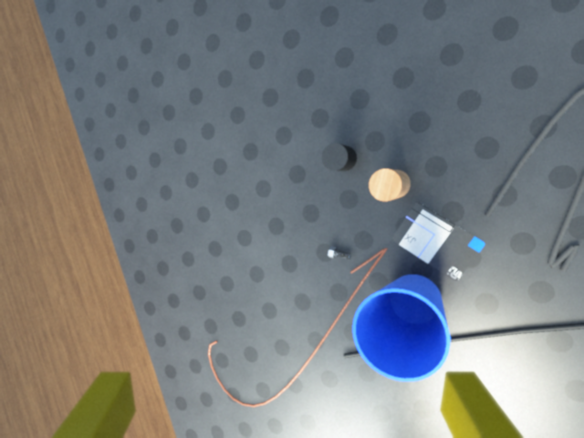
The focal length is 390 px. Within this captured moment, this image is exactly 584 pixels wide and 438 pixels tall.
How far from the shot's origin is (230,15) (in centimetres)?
52.5

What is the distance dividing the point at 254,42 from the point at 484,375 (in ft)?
1.62

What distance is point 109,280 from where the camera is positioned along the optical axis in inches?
72.58

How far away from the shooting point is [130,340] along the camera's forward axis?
1.82m

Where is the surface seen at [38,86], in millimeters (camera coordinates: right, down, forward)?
(-1237, -649, 1910)

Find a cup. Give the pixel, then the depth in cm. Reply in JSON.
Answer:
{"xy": [403, 329], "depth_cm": 44.7}

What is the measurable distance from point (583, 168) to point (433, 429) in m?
0.33

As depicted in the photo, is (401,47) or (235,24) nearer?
(401,47)

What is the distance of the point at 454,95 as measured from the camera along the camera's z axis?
1.390ft

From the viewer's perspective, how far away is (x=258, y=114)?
52.3 cm

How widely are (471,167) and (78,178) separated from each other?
1886 mm

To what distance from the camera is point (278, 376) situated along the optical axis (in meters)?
0.55

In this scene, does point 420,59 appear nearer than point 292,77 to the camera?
Yes

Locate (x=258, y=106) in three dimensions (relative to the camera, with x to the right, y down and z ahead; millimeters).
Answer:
(-44, -150, 521)

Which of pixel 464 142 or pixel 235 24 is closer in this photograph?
pixel 464 142

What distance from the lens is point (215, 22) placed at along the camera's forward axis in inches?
21.08

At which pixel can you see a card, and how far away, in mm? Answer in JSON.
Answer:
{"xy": [438, 241], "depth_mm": 445}

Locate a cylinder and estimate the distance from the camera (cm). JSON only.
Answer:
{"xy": [389, 184], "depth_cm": 39.7}

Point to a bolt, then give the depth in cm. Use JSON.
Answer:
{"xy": [338, 254], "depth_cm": 48.6}

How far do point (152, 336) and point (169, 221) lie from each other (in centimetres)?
19.7

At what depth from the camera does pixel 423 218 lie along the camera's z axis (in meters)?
0.45
